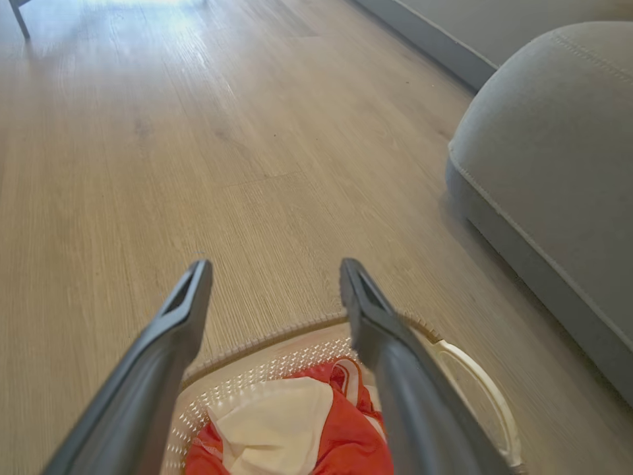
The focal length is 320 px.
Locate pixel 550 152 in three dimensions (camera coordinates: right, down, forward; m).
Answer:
(0.304, -0.111, 0.439)

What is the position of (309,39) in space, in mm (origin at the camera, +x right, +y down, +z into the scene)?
(-25, -656, 1038)

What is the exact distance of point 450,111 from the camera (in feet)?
3.006

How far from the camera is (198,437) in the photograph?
32.9 centimetres

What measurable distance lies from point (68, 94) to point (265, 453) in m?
0.857

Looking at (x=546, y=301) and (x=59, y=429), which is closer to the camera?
(x=59, y=429)

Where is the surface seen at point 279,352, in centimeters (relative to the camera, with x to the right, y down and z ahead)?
(-3.8, 11.6, 32.5)

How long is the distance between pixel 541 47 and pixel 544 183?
17.9 centimetres

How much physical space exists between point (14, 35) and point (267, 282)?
106.7cm

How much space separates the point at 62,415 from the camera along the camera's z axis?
0.358 meters

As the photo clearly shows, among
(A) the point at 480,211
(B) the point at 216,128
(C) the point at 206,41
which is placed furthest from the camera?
(C) the point at 206,41

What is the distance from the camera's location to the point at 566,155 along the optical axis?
42.4 centimetres

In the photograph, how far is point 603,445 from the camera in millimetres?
463

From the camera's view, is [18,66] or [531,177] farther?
[18,66]

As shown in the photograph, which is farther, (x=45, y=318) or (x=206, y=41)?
(x=206, y=41)

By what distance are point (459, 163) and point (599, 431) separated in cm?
43.8

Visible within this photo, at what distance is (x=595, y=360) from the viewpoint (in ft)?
1.605

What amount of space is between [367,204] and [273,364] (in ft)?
1.318

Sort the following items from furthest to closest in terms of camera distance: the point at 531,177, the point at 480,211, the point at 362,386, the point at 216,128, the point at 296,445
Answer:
1. the point at 216,128
2. the point at 480,211
3. the point at 531,177
4. the point at 362,386
5. the point at 296,445

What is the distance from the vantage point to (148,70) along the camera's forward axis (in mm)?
795

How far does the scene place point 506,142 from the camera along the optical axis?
1.589 ft

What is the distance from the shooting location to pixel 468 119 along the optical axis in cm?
53.9

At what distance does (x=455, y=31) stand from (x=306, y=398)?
1.039 metres
